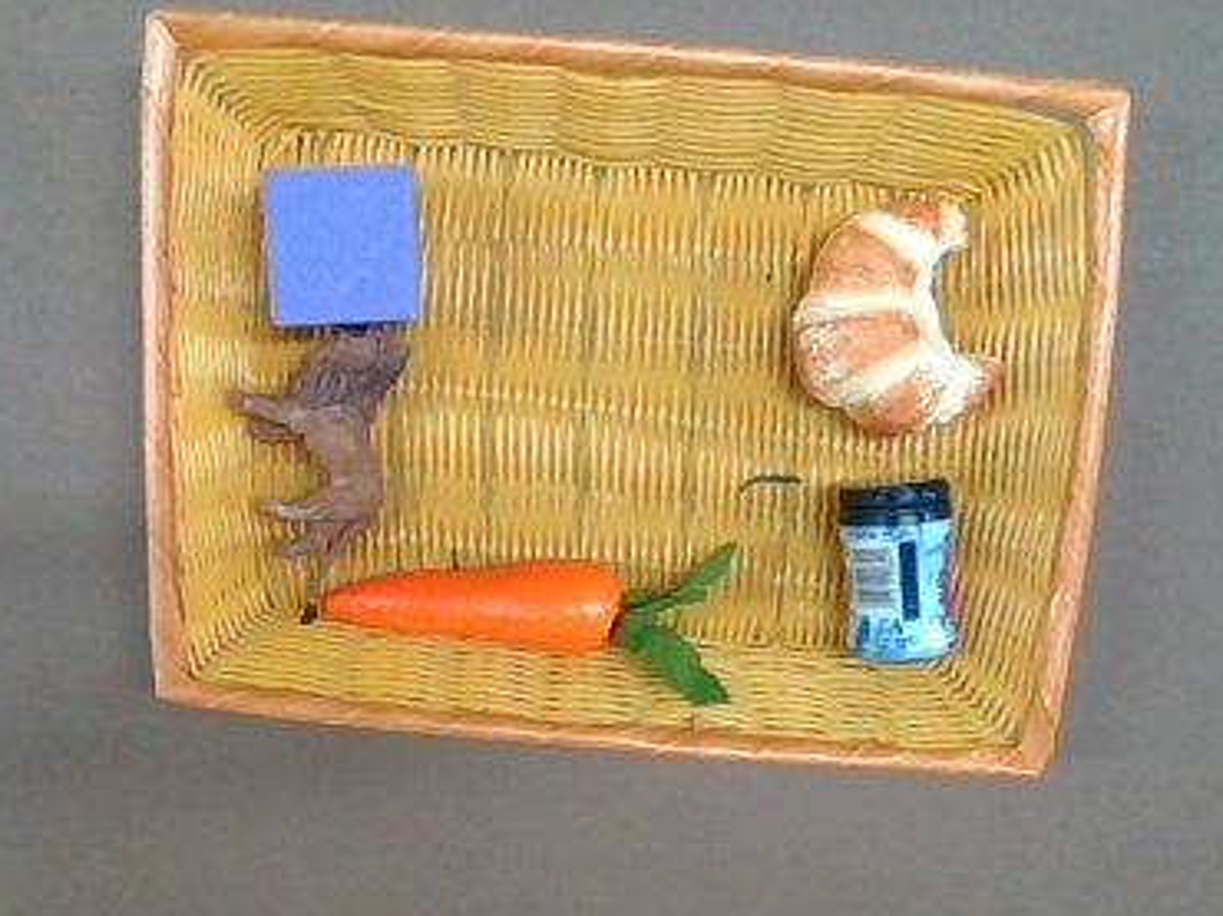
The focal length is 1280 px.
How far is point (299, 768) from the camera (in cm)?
62.0
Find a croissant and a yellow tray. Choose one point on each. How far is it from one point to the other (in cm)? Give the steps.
Croissant: pixel (877, 358), depth ≈ 53.6 cm
Yellow tray: pixel (629, 200), depth ≈ 57.0 cm
Gap across the image ≈ 12.7 cm
Depth gap = 57.0 - 53.6 = 3.4 cm
Straight-line distance = sqrt(gap across the image^2 + depth gap^2) = sqrt(12.7^2 + 3.4^2) = 13.1 cm
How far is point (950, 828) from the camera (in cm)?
62.0
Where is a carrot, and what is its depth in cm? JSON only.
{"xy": [570, 606], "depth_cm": 57.2}
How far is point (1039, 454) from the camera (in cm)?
55.3
